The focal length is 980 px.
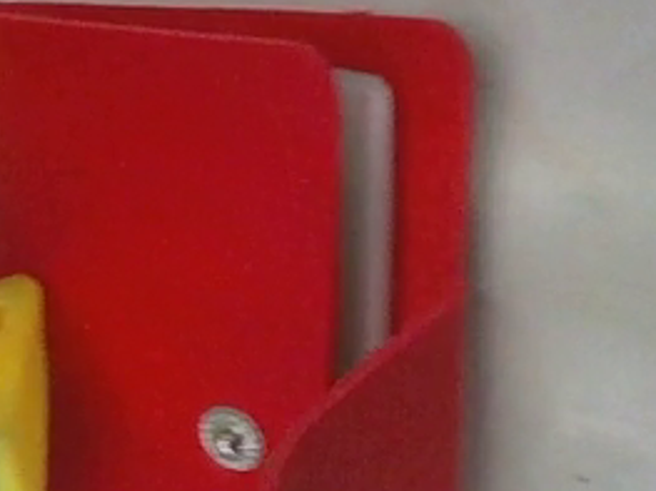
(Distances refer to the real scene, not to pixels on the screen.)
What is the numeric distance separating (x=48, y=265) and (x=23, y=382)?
0.076ft

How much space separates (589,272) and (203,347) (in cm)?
5.2

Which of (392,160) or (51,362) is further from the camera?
(51,362)

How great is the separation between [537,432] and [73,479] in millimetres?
74

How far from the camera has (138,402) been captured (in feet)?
0.469

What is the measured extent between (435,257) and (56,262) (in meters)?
0.059

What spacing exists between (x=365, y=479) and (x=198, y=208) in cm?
4.2

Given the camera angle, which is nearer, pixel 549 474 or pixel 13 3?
pixel 549 474

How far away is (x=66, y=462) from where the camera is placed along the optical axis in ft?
0.506

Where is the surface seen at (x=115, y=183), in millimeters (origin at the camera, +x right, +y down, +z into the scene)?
(-30, -9, 134)

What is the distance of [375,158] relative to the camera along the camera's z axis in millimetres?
120

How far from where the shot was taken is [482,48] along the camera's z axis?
11.6 cm

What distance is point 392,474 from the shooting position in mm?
114

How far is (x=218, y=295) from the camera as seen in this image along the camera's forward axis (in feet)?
0.426

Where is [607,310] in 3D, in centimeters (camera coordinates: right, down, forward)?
(3.3, 0.8, 11.7)

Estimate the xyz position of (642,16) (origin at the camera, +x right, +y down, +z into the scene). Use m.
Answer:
(0.033, -0.025, 0.107)

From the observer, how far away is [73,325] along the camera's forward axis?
145 millimetres

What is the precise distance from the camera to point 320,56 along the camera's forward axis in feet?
0.376

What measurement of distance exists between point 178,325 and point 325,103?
0.040m

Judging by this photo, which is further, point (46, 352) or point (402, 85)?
point (46, 352)

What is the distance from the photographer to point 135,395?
0.143m
